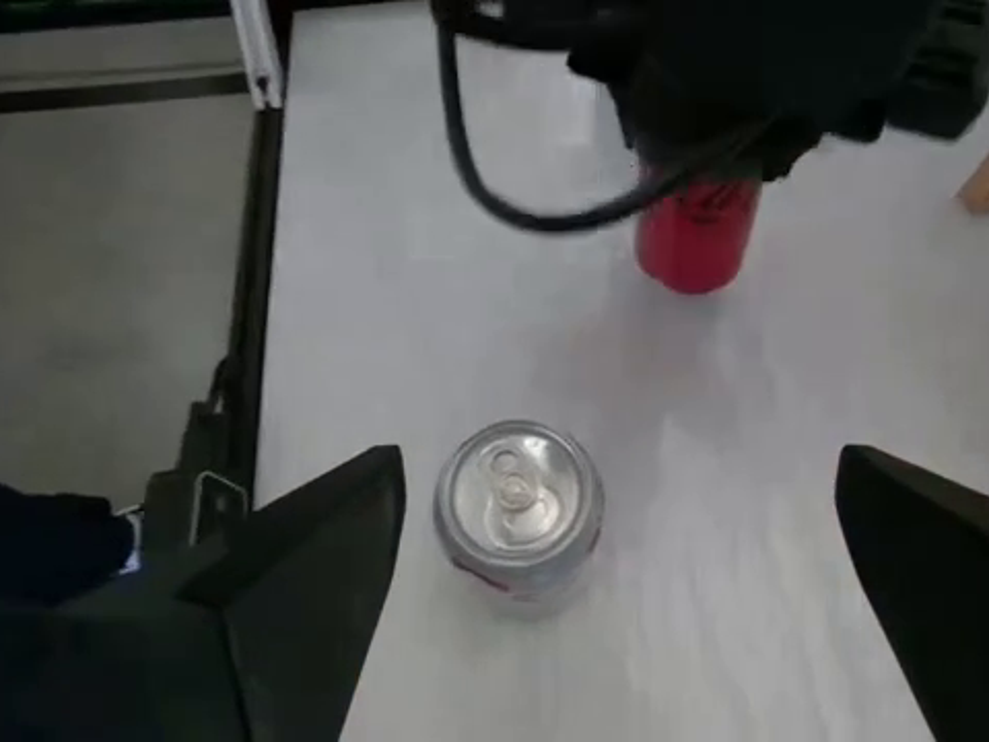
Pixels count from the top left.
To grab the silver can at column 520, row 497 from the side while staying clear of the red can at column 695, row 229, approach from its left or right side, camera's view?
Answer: Left.
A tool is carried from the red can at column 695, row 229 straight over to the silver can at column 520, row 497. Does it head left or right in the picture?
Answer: Left.
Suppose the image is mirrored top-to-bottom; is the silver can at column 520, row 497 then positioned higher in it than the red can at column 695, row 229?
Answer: Yes.
